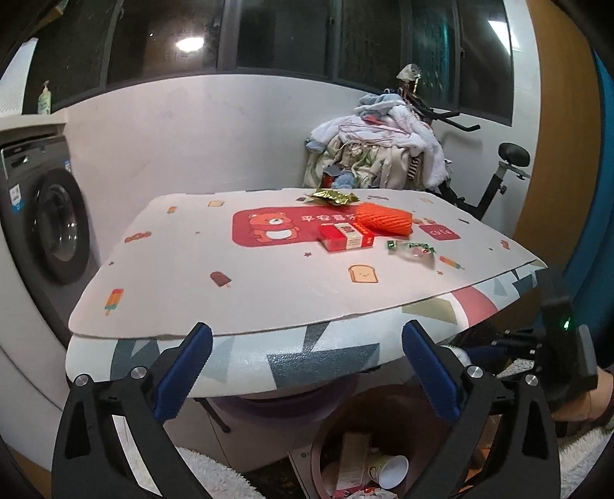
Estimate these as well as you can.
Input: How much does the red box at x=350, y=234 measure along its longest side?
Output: The longest measurement of the red box at x=350, y=234 is around 9.7 centimeters.
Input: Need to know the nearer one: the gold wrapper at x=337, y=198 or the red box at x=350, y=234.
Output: Of the gold wrapper at x=337, y=198 and the red box at x=350, y=234, the camera is closer to the red box.
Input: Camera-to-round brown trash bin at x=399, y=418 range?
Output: Along the camera's viewing axis, the round brown trash bin at x=399, y=418 is 35.7 centimeters out.
